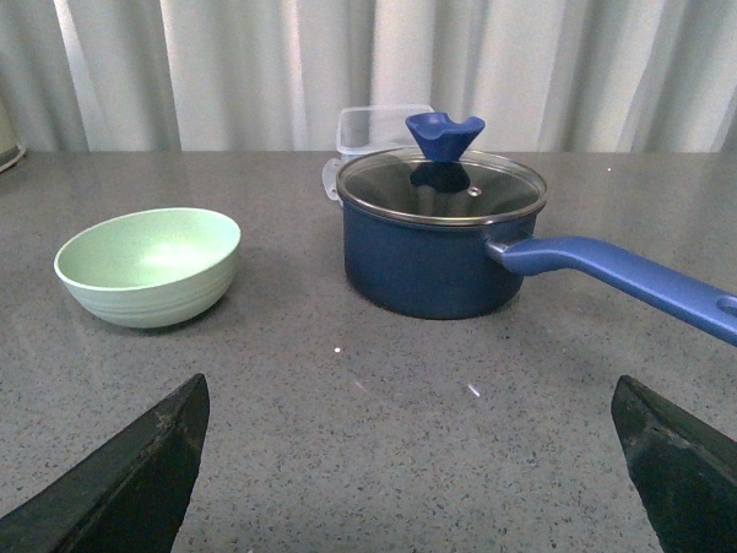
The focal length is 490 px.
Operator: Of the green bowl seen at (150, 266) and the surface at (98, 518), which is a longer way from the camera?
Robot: green bowl seen at (150, 266)
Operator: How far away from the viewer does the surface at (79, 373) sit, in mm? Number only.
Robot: 332
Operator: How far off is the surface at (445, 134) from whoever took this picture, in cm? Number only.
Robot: 36.4
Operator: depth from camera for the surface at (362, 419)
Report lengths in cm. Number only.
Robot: 29.8
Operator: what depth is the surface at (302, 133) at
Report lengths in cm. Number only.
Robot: 77.8
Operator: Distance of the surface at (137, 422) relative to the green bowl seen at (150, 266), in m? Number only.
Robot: 0.382
